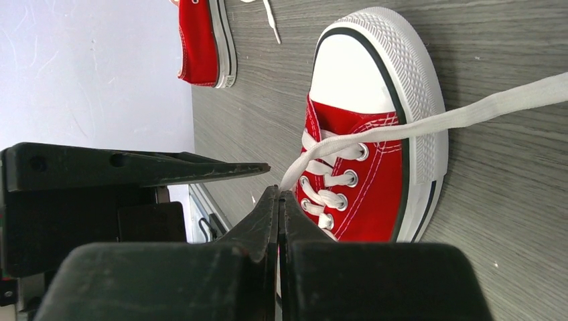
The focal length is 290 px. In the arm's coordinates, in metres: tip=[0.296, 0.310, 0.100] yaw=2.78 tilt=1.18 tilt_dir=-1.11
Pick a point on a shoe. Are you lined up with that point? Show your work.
Shoe: pixel (207, 70)
Going straight down, the gripper lands at: (334, 184)
Offset right in the image ≈ -0.255 m
Offset up in the image ≈ 0.084 m
Image right, in the arm's axes = (cos(yaw), sin(yaw)) = (cos(2.78), sin(2.78)) = (-0.935, 0.354)
Image up, in the arm's axes = (-sin(yaw), cos(yaw)) = (-0.354, -0.935)
Move = offset right × image right + offset up × image up = -0.255 × (-0.935, 0.354) + 0.084 × (-0.354, -0.935) = (0.209, -0.169) m
New position = tip + move = (0.296, 0.310) + (0.209, -0.169) = (0.505, 0.141) m
Length of the move = √(0.209² + (-0.169)²) = 0.269 m
Lined up (within 0.02 m)? 0.269 ≥ 0.02, so no
